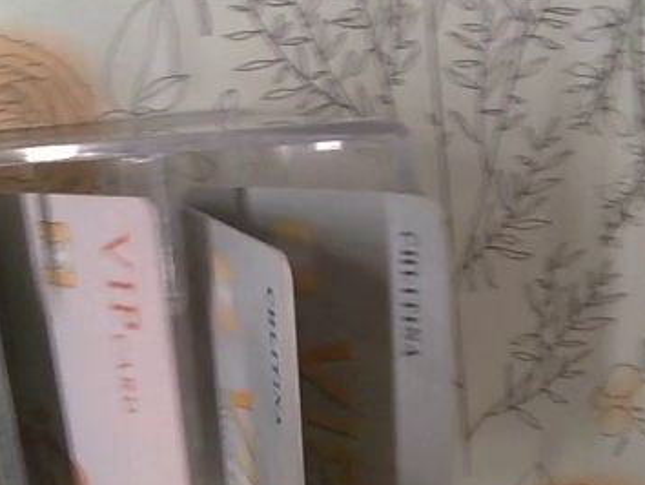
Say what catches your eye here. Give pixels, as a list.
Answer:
- clear tray (79,157)

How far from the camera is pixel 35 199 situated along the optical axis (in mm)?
119

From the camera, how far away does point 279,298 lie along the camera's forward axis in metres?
0.087

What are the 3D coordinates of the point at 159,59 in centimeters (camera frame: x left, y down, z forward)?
(3.5, -3.9, 15.2)

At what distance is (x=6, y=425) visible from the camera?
117 mm

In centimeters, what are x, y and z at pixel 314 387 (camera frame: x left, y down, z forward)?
(0.1, 2.2, 10.9)

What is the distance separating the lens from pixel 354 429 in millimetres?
106

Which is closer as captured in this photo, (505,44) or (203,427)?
(203,427)

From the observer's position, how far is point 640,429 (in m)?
0.181

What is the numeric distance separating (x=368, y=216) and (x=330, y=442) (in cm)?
3.6

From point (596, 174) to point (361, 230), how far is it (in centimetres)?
8.7

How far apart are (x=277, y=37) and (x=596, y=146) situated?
7.5 centimetres

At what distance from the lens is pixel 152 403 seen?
111 mm

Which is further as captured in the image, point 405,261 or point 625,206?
point 625,206

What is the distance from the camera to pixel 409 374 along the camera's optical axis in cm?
10.0

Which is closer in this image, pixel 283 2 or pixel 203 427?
pixel 203 427

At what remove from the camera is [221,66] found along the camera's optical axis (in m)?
0.153
